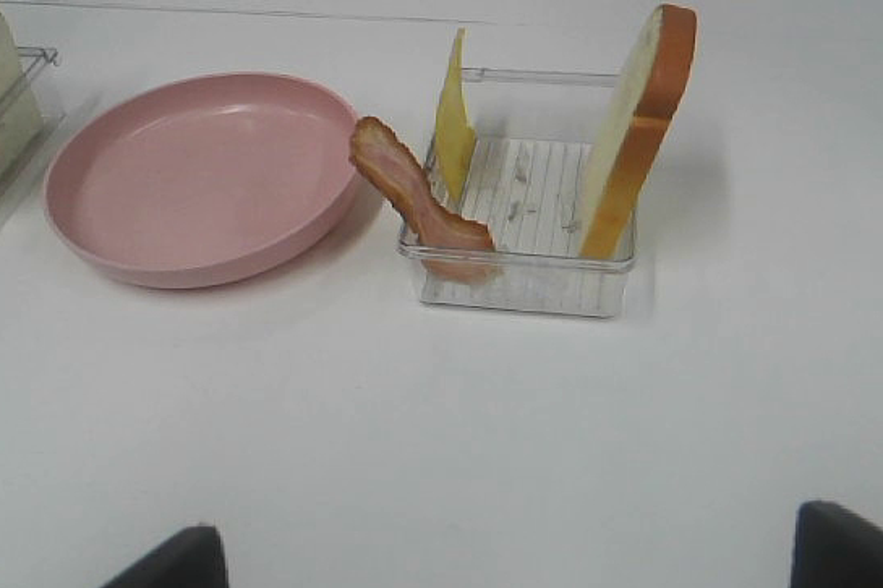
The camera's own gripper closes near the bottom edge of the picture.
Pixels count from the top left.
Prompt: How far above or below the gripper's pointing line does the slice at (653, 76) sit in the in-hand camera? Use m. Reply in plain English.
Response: It's 0.059 meters up.

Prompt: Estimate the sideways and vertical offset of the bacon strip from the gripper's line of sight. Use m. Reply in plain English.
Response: Slide 0.054 meters to the left and 0.016 meters up.

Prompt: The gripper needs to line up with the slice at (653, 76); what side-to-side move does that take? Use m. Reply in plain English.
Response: 0.084 meters to the right.

